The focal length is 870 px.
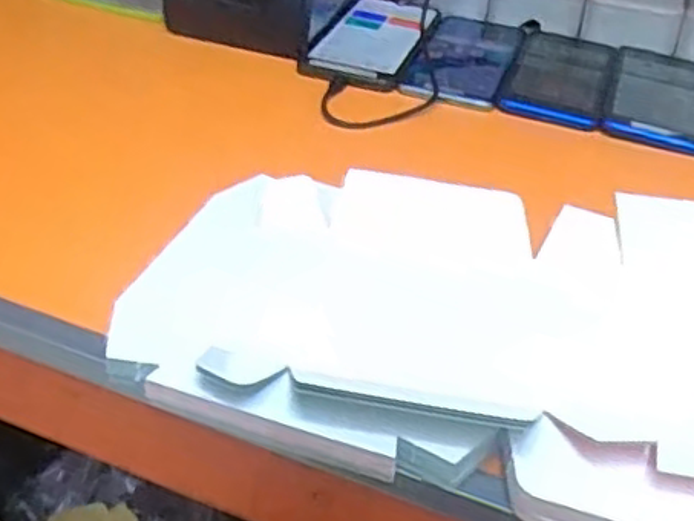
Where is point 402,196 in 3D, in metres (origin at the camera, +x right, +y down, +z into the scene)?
(0.029, -0.034, 0.462)

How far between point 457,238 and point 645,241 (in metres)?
0.095

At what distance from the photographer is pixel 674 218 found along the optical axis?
44.8 cm

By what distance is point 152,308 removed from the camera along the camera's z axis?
15.40 inches

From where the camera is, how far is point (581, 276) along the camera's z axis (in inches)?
17.44

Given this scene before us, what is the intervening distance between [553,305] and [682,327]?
61 millimetres

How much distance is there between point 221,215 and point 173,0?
33.8 centimetres

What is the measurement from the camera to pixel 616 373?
0.404 meters

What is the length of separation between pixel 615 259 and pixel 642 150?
0.196m

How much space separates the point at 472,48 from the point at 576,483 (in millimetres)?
469

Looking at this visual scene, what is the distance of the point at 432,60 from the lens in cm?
69.2

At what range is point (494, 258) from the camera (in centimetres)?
45.0

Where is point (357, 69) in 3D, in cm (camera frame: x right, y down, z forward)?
(0.8, -14.9, 67.0)

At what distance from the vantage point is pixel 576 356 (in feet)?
1.354

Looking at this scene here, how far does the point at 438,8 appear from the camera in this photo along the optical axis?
0.783 m

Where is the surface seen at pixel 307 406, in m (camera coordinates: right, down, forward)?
(-0.016, 0.059, 0.357)

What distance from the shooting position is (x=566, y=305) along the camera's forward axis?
0.434 m
